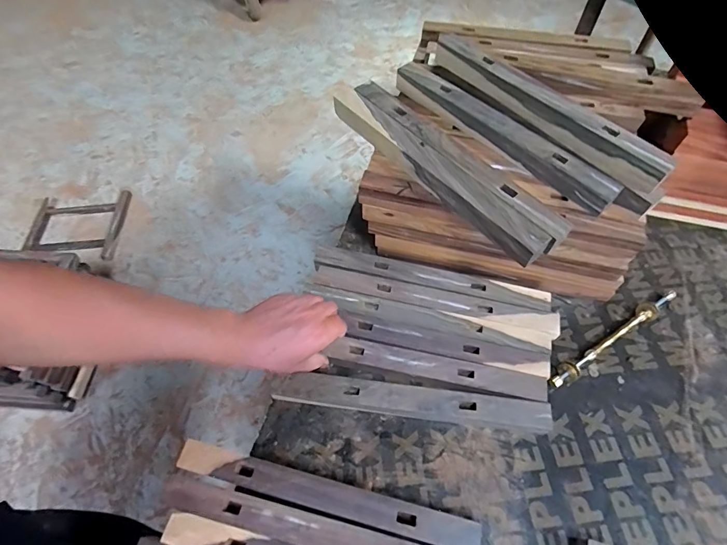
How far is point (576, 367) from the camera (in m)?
0.530
